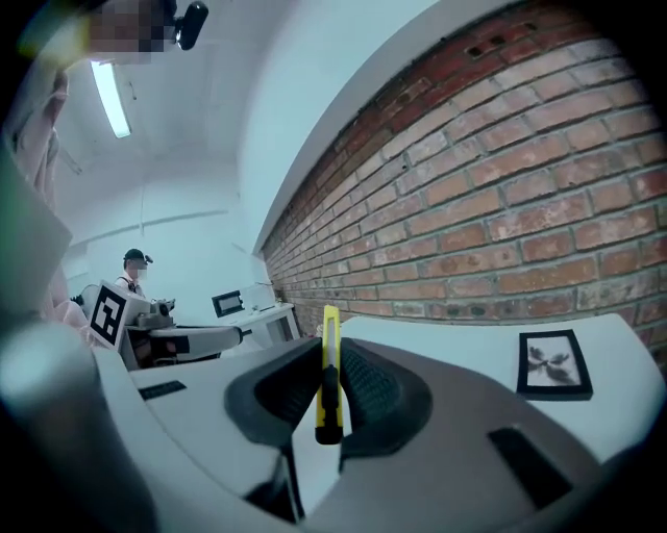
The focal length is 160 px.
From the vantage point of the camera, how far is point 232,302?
4.728 ft

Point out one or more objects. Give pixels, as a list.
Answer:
- slim yellow utility knife (328, 375)

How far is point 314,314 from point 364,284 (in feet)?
1.858

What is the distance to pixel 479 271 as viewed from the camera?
276 millimetres

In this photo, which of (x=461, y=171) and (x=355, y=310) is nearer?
(x=461, y=171)

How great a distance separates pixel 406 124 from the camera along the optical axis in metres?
0.318

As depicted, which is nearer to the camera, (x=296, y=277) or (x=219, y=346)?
(x=219, y=346)

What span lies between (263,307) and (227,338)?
1.241m

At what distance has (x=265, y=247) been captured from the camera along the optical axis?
70.46 inches

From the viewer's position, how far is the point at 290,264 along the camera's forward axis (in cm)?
118.5

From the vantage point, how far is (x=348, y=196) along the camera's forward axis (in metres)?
0.558

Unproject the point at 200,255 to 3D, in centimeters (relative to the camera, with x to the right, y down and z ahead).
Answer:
(-172.2, -10.1, 162.2)

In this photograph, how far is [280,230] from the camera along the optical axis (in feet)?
3.994

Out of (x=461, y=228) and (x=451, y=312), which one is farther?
(x=451, y=312)

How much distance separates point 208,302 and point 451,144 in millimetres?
2369

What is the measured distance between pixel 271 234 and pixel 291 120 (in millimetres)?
1110

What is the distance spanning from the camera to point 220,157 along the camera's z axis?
6.103 ft

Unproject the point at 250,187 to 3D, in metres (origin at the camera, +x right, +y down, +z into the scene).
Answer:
(-0.811, -0.719, 1.292)
